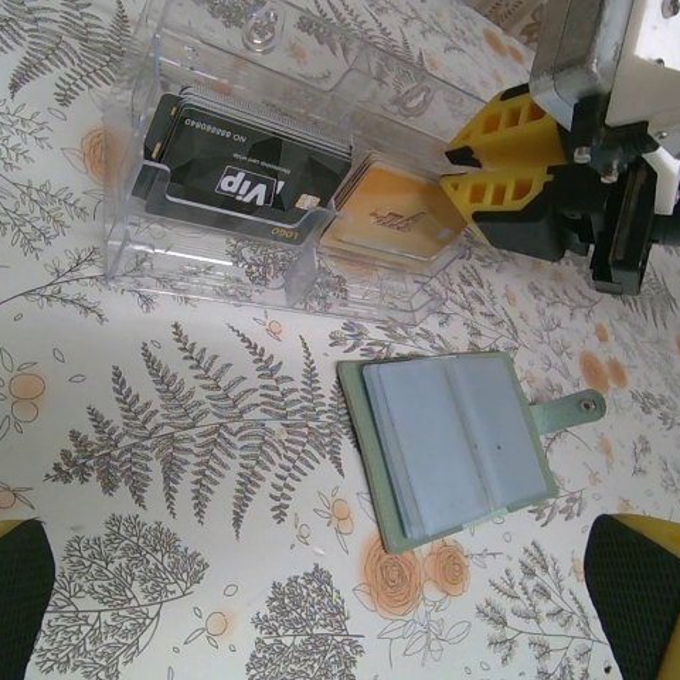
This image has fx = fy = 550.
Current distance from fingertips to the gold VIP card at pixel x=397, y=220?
About 234 millimeters.
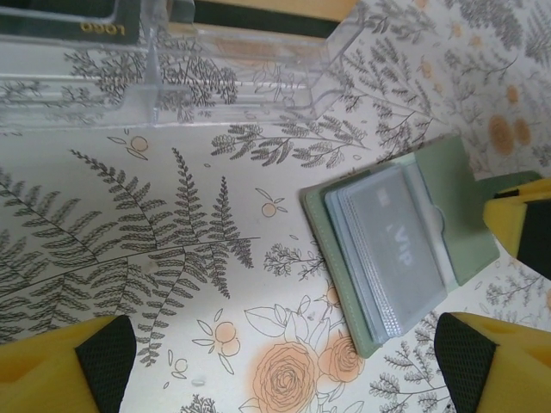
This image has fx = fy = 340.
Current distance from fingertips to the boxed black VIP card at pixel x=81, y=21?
About 131 millimeters.
